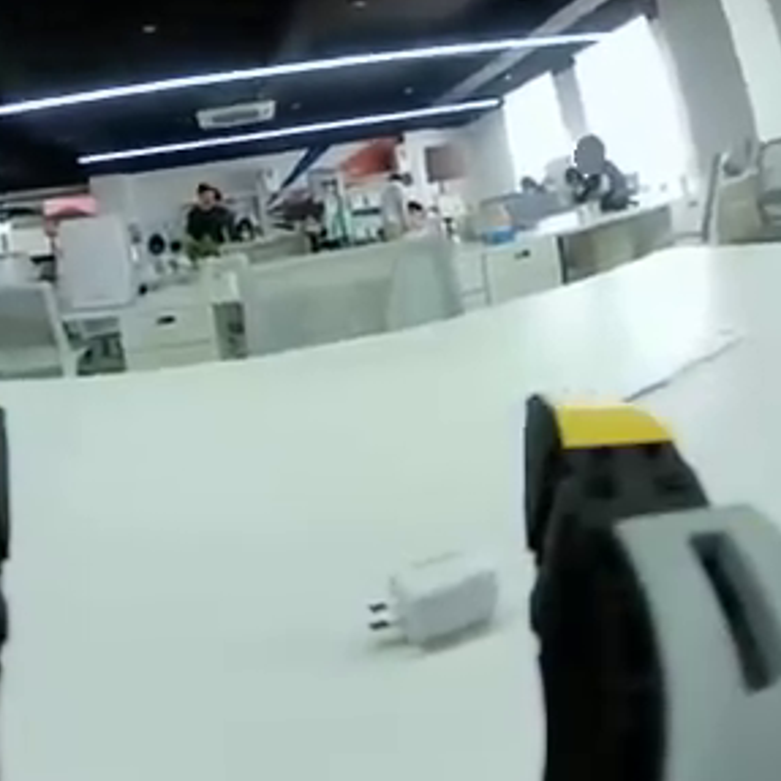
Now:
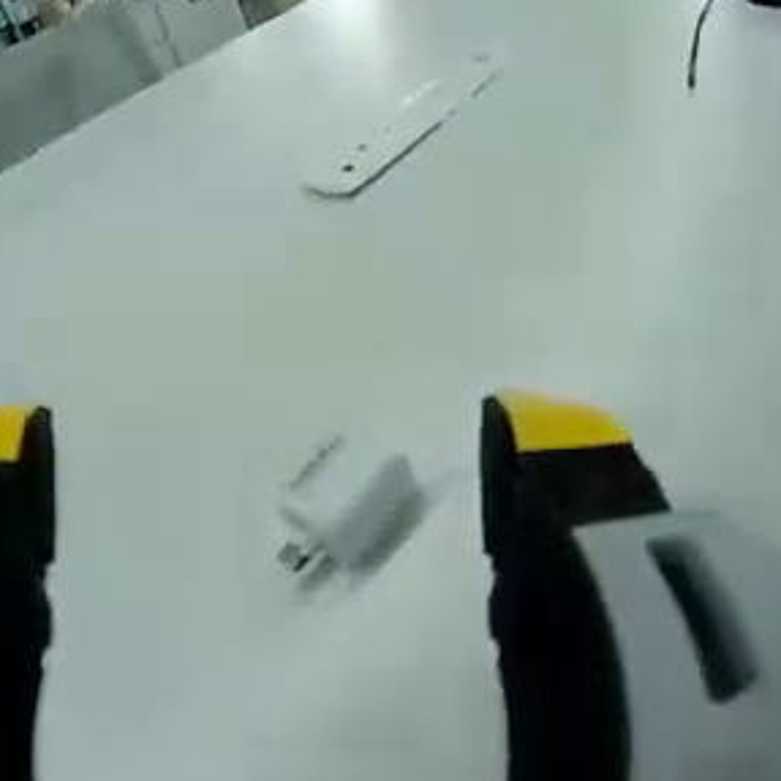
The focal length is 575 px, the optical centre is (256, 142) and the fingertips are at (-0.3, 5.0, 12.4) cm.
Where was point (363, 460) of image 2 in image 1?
[460, 568]
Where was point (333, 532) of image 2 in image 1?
[414, 604]
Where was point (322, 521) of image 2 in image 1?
[409, 594]
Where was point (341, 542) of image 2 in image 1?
[418, 620]
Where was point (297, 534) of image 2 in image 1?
[388, 599]
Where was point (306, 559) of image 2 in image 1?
[384, 624]
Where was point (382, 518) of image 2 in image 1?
[460, 619]
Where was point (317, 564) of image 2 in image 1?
[393, 634]
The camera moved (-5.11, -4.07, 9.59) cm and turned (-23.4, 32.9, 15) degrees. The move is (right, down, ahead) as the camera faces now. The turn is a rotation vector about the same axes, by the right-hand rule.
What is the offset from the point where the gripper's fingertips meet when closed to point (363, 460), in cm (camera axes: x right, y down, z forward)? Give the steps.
Match in image 1: (460, 568)
Lens distortion: too large to triangulate
Depth ≈ 19.7 cm
Right of the camera ≈ 4.2 cm
Down from the camera ≈ 12.4 cm
From the fingertips = (right, down, depth) - fingertips = (4.2, 12.4, 19.7) - (-0.3, 5.0, 12.4) = (4.5, 7.4, 7.3) cm
Is that point where the fingertips would close? no
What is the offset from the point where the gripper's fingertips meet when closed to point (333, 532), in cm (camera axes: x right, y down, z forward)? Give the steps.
Match in image 1: (414, 604)
Lens distortion: too large to triangulate
Depth ≈ 17.5 cm
Right of the camera ≈ 2.8 cm
Down from the camera ≈ 14.4 cm
From the fingertips = (right, down, depth) - fingertips = (2.8, 14.4, 17.5) - (-0.3, 5.0, 12.4) = (3.1, 9.4, 5.1) cm
Is that point where the fingertips would close? no
